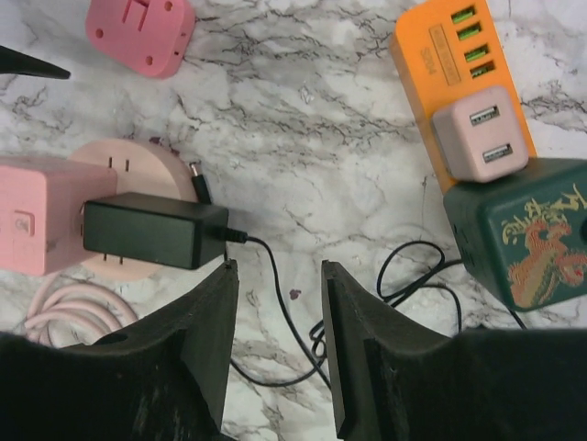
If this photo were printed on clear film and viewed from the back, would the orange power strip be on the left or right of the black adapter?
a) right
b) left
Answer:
b
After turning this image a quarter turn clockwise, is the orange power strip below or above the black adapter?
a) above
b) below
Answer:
b
